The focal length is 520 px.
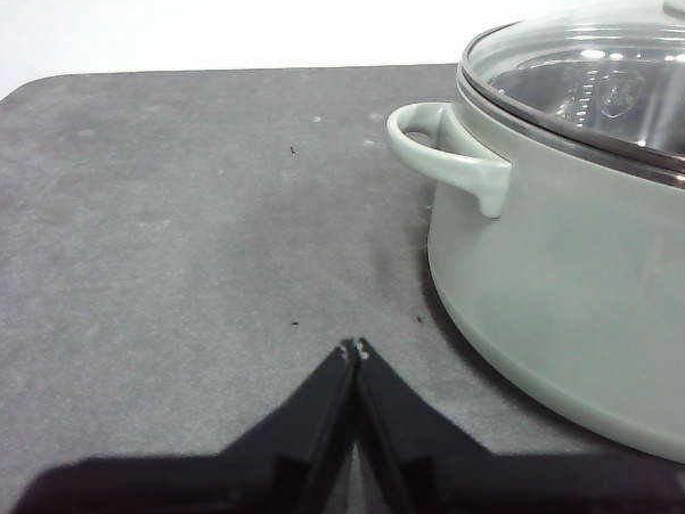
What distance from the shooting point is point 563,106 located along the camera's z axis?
314 millimetres

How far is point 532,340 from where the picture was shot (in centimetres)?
22.1

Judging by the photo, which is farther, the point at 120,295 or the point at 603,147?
the point at 120,295

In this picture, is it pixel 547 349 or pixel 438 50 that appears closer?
pixel 547 349

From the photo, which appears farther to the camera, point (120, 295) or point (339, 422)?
point (120, 295)

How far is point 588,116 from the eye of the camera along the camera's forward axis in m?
0.318

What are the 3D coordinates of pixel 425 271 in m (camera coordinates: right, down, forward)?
(0.055, 0.010, 0.343)

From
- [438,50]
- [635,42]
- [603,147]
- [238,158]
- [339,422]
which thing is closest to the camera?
[339,422]

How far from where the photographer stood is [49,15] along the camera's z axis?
2.221ft

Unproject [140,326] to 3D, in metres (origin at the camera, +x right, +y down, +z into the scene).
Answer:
(-0.117, 0.040, 0.304)

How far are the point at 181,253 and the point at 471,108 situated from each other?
22.7cm

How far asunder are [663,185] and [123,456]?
24.0cm

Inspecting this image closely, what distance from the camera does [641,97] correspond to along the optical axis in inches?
12.40

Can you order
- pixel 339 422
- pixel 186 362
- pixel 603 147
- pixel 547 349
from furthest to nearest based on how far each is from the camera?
pixel 186 362 → pixel 547 349 → pixel 603 147 → pixel 339 422

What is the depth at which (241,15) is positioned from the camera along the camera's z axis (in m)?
0.696

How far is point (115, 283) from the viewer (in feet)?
1.107

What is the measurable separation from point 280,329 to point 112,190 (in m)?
0.231

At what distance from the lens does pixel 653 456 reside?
0.733ft

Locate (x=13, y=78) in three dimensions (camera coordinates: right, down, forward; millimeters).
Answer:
(-449, -245, 716)

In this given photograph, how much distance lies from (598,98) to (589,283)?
17.8cm

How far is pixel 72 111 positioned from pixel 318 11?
1.111 feet

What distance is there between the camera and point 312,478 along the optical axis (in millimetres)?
77

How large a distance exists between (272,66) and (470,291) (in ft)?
1.941
